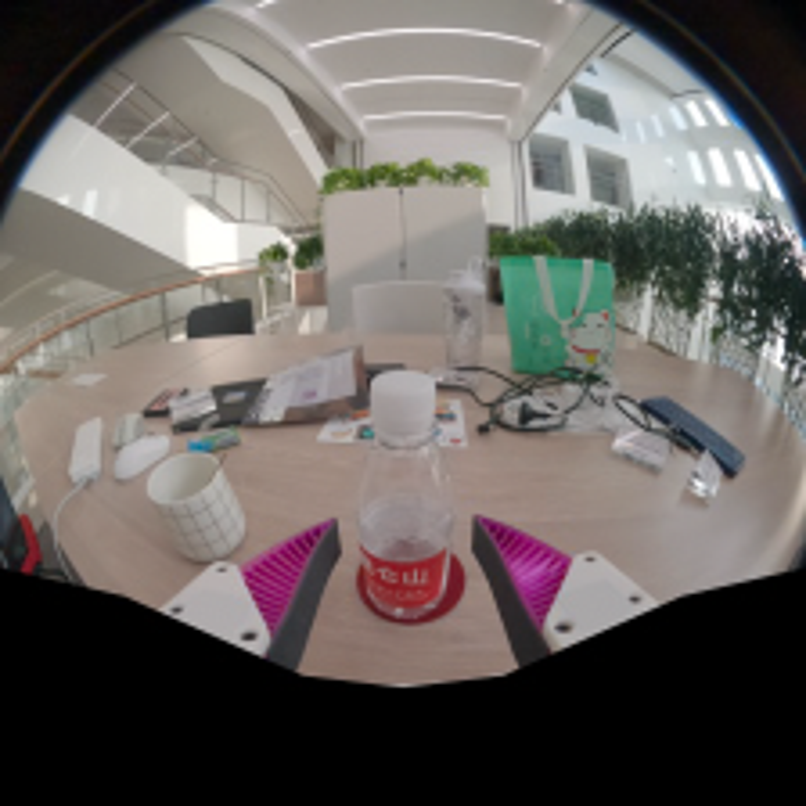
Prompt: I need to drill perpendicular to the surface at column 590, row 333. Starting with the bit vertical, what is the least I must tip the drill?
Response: 86°

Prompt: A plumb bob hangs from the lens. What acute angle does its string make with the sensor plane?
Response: 26°

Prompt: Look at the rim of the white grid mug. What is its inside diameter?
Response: 8 centimeters

